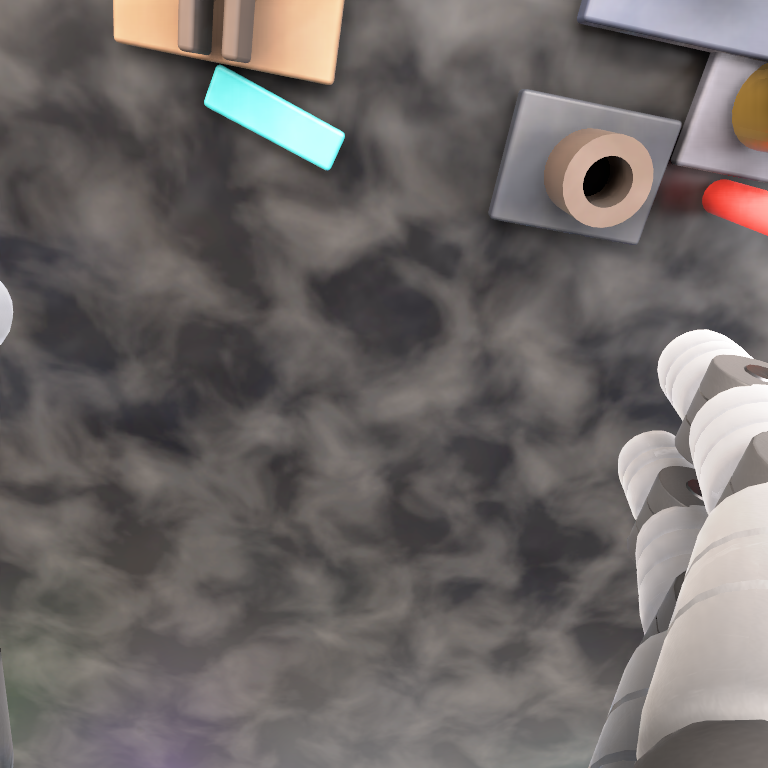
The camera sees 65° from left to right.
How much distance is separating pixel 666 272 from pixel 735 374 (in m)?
0.197

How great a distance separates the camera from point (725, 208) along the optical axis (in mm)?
264

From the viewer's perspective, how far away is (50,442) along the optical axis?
337 mm

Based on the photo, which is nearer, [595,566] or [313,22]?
[313,22]

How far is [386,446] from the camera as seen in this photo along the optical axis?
1.122 ft

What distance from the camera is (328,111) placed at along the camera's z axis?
26.3cm

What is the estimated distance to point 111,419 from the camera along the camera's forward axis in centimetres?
33.1

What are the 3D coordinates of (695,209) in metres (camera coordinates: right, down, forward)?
(0.148, -0.083, 0.285)

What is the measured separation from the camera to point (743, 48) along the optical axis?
244 millimetres

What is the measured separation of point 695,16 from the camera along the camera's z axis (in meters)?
0.239

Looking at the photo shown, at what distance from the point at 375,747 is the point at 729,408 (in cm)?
45.4

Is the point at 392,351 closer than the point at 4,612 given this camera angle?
Yes

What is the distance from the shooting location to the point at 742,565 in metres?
0.068

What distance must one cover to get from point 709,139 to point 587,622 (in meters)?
0.306

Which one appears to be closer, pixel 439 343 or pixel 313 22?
pixel 313 22

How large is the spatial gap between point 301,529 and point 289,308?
143 millimetres

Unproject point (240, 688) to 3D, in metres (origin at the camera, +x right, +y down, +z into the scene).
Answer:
(-0.103, 0.219, 0.433)

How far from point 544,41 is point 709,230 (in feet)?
0.392

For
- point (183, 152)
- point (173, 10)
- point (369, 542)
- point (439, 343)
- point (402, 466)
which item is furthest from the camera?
point (369, 542)

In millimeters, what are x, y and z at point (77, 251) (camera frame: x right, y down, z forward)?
(-148, -64, 289)

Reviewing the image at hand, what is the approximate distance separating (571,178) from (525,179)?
32 mm

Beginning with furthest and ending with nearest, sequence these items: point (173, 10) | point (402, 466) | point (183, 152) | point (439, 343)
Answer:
point (402, 466)
point (439, 343)
point (183, 152)
point (173, 10)

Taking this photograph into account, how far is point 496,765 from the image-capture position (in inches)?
18.84
